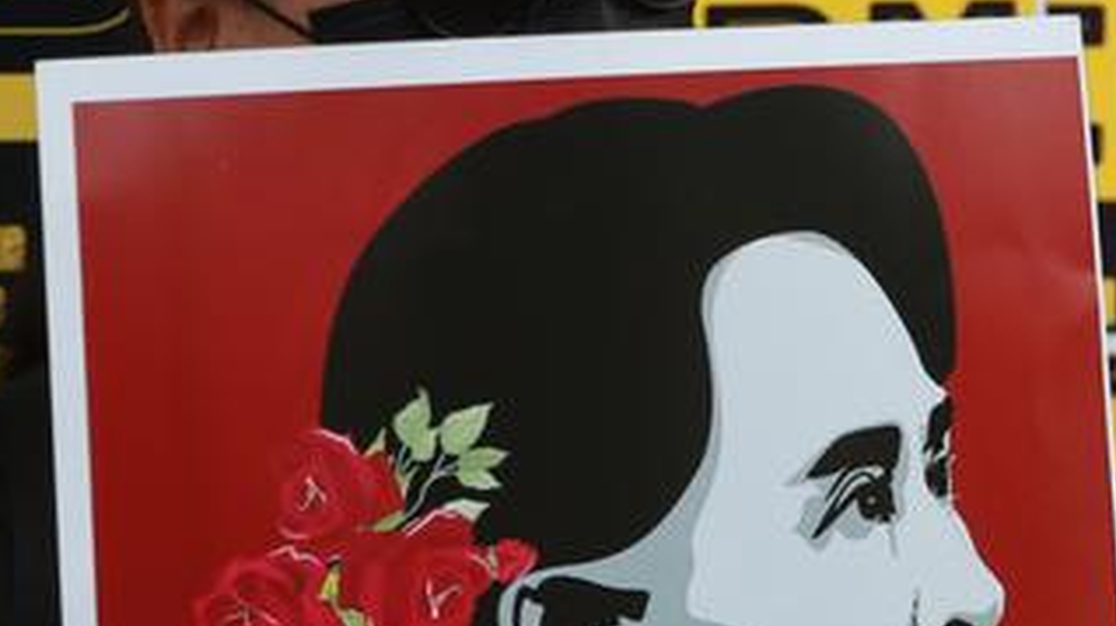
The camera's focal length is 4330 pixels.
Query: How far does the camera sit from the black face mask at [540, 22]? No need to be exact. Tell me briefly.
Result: Maybe 4 ft.
